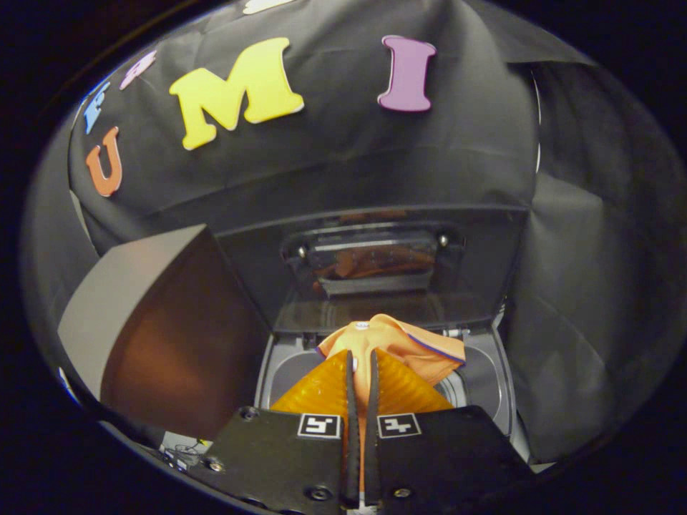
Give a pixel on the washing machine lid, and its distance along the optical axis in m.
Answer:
(373, 257), 0.248 m

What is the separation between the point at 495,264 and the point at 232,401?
45.4 centimetres

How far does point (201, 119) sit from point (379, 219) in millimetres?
622

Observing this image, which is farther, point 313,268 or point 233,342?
point 233,342

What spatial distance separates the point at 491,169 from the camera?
1.582ft

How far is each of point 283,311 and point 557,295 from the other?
0.655m

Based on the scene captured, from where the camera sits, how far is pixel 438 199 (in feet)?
2.085

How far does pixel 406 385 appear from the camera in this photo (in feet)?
0.295

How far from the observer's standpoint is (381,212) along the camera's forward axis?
0.222 metres

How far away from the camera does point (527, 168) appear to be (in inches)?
16.13

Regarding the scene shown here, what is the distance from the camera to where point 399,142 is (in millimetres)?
545

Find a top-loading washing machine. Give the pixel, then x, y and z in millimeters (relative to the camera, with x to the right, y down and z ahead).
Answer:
(487,372), at (211, 199, 252)

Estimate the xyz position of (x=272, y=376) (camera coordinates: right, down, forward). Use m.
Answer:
(-0.121, 0.219, 0.313)

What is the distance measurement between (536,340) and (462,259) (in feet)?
1.866

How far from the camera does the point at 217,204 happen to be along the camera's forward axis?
0.641m

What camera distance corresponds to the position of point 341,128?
20.11 inches

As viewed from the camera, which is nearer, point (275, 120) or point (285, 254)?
point (285, 254)

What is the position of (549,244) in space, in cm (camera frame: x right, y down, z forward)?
(53.3, -4.1, 41.7)
